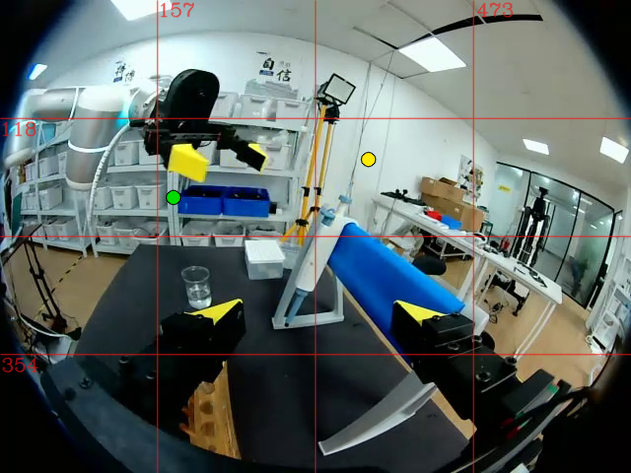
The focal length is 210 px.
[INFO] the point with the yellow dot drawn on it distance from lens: 2.6 m
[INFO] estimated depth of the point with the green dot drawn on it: 1.5 m
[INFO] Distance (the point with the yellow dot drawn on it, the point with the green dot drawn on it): 2.3 m
